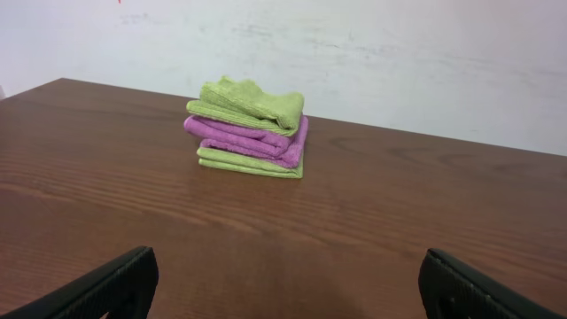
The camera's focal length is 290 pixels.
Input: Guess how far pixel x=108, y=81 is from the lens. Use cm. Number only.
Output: 68.0
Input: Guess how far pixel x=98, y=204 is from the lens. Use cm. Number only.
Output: 33.5
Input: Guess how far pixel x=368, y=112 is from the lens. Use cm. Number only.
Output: 64.6
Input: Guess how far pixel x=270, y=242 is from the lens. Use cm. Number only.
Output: 31.7
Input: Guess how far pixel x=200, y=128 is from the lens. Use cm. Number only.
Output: 40.1
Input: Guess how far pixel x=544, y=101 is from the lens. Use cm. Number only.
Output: 58.4
